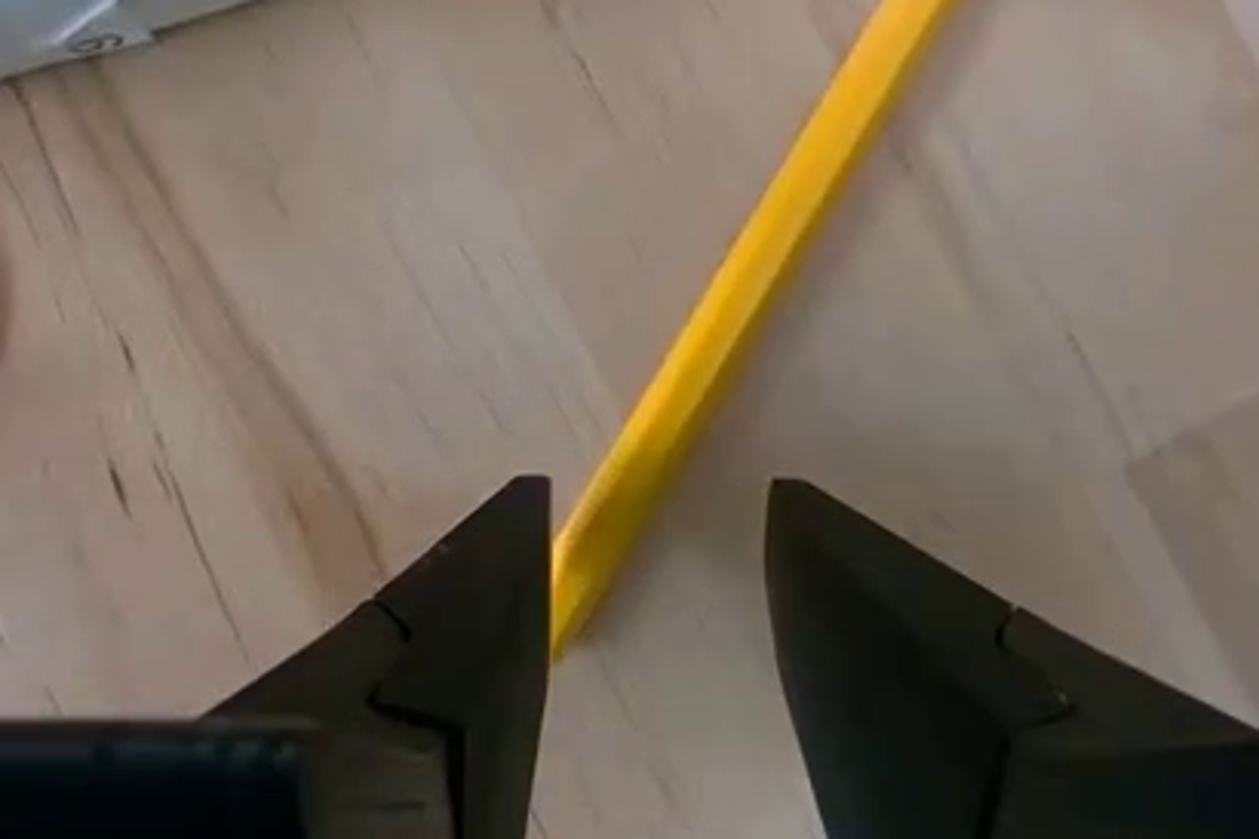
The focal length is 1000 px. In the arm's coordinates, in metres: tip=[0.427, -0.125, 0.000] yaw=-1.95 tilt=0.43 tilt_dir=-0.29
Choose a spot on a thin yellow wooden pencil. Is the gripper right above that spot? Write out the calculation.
Thin yellow wooden pencil: at (799, 225)
Going straight down, the gripper lands at: (672, 521)
Error right in the picture ≈ 0.015 m
Error up in the picture ≈ 0.035 m
Picture right, in the arm's axes = (cos(yaw), sin(yaw)) = (cos(-1.95), sin(-1.95)) = (-0.370, -0.929)
Picture up, in the arm's axes = (-sin(yaw), cos(yaw)) = (0.929, -0.370)
Move = error right × picture right + error up × picture up = 0.015 × (-0.370, -0.929) + 0.035 × (0.929, -0.370) = (0.027, -0.027) m
New position = tip + move = (0.427, -0.125) + (0.027, -0.027) = (0.454, -0.152) m
Length of the move = √(0.027² + (-0.027)²) = 0.038 m
Lined up (within 0.02 m)? 0.038 ≥ 0.02, so no
